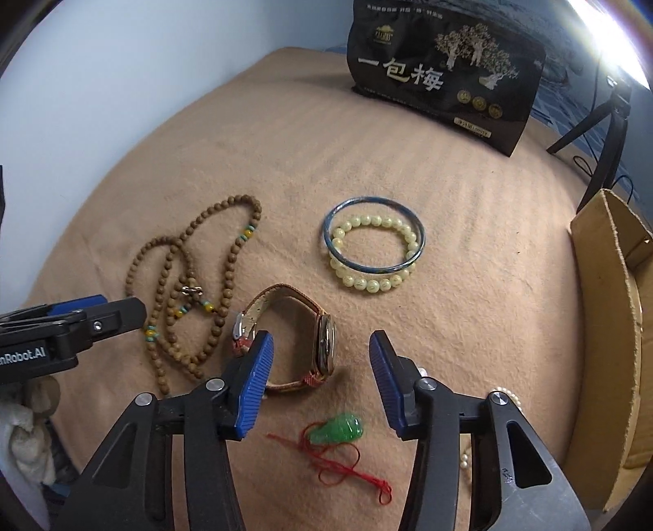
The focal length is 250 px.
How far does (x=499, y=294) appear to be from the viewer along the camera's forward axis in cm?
13.6

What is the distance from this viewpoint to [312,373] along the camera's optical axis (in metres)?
0.12

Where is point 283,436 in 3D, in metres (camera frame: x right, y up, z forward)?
(-0.020, -0.088, 0.113)

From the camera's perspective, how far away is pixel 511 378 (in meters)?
0.11

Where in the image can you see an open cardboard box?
[603, 326]

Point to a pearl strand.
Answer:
(513, 397)

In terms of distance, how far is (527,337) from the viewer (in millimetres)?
120

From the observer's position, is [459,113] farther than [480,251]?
Yes

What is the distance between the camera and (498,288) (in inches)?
5.44

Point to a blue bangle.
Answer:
[376, 199]

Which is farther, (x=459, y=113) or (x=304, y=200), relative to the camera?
(x=459, y=113)

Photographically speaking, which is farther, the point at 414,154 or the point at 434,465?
the point at 414,154

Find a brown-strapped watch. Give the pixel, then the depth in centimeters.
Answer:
[324,345], 11.7 centimeters

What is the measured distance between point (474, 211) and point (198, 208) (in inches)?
8.90

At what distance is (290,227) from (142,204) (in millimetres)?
170

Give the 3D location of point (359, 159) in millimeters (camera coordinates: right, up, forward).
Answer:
(33, 98, 202)

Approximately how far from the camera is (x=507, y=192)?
0.18 m

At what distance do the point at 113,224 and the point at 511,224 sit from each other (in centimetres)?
38.0

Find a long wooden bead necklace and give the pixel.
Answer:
[191, 286]

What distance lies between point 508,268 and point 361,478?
0.544 ft

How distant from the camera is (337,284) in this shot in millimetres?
151

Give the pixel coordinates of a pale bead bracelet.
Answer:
(369, 286)

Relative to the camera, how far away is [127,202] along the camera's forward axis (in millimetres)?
210
